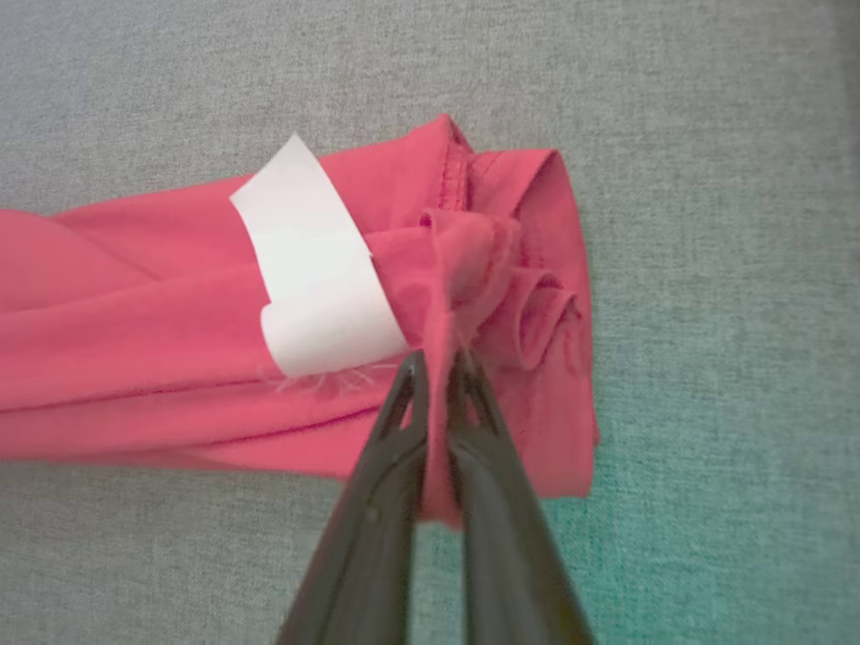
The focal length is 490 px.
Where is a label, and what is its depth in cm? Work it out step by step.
Position in the image: (312, 266)
Edge pixels: (262, 277), (361, 237)
Size in the image = √((361 − 262)² + (277 − 237)²) = 107 px
Real size ≈ 2.6 cm
Depth = focal length × real size ÷ size in the image = 490 × 2.6 ÷ 107 = 11.9 cm
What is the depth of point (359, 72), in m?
0.166
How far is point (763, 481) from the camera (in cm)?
11.3
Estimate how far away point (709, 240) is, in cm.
12.7
